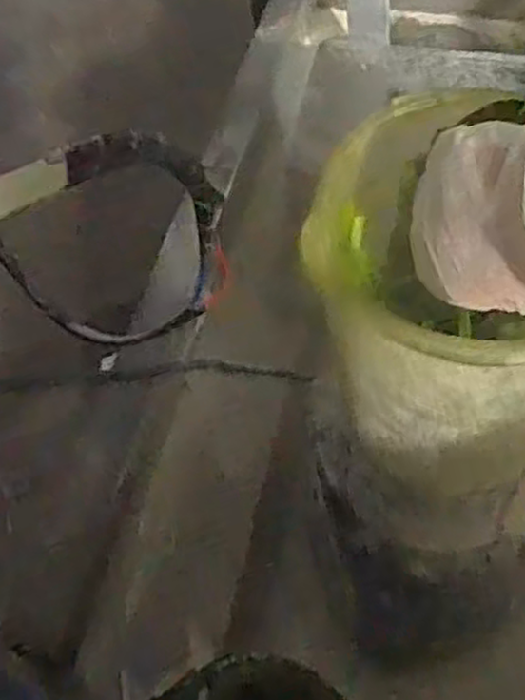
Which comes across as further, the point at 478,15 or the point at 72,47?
the point at 72,47

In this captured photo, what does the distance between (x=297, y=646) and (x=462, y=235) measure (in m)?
0.504

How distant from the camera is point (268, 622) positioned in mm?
695

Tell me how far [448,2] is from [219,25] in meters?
1.689

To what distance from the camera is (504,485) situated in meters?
0.421

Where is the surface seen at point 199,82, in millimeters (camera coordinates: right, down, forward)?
(-210, -887, 2397)

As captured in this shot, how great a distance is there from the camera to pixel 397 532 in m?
0.478

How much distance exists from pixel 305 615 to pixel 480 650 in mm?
157

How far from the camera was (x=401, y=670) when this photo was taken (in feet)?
2.074

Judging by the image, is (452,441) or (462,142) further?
(452,441)

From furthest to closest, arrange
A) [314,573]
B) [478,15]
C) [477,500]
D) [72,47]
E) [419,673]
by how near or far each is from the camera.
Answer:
1. [72,47]
2. [478,15]
3. [314,573]
4. [419,673]
5. [477,500]

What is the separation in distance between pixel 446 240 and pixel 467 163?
0.032 m

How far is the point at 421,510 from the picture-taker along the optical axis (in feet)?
1.456

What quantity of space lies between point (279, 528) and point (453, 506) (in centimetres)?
32.6

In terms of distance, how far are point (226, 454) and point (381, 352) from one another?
0.461m

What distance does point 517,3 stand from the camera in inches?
39.73

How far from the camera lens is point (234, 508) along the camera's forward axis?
73.3 cm

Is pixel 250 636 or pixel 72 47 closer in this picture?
pixel 250 636

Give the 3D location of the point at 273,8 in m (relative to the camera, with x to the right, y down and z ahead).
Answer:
(0.013, -0.485, 0.999)

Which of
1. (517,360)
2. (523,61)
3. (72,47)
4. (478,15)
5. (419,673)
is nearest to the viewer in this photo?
(517,360)

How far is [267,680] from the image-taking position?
402 millimetres

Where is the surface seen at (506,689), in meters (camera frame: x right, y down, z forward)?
(0.189, 0.253, 0.604)

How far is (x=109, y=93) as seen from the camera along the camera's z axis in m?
2.214
